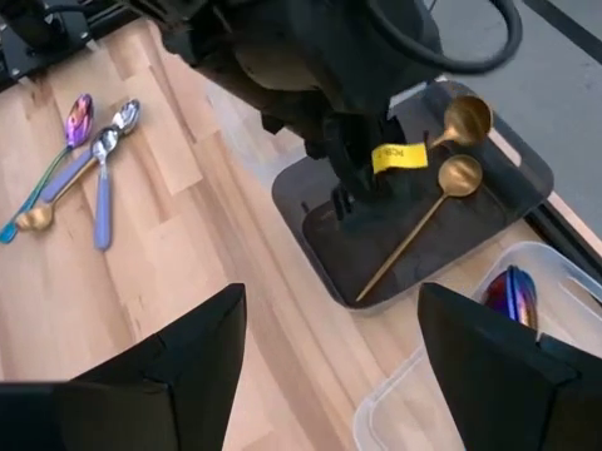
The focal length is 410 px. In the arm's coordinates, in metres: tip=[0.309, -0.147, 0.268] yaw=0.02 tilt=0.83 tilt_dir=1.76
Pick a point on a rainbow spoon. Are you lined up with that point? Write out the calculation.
Rainbow spoon: at (512, 298)
Where the gripper would land if lowered straight down: (370, 385)
Offset right in the image ≈ 0.115 m
Offset up in the image ≈ 0.057 m
Image right, in the arm's axes = (cos(yaw), sin(yaw)) = (cos(0.02), sin(0.02)) = (1.000, 0.020)
Image up, in the arm's axes = (-sin(yaw), cos(yaw)) = (-0.020, 1.000)
Move = offset right * image right + offset up * image up = 0.115 * (1.000, 0.020) + 0.057 * (-0.020, 1.000) = (0.114, 0.059) m
Goal = tip + move = (0.309, -0.147) + (0.114, 0.059) = (0.423, -0.088) m
Distance to move = sqrt(0.114^2 + 0.059^2) = 0.128 m
Lined up (within 0.02 m)? 0.128 >= 0.02, so no
